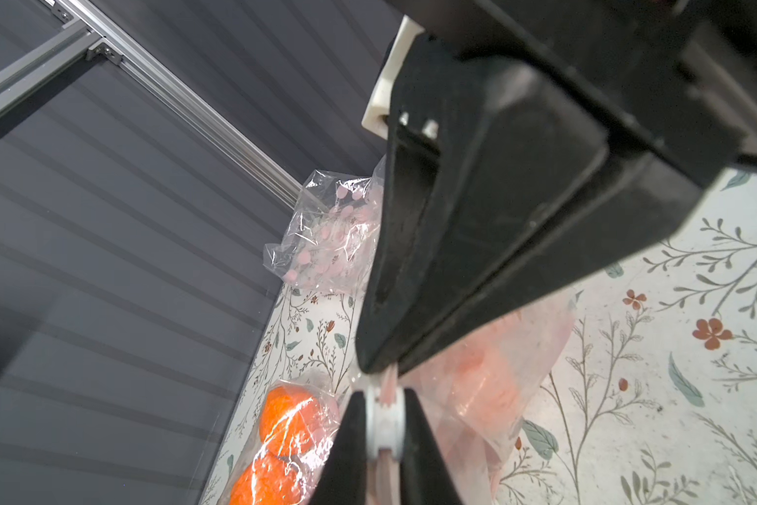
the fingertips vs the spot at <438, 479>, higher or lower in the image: higher
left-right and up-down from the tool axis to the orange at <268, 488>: left by 4 in; down by 11 in
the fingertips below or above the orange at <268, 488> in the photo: above
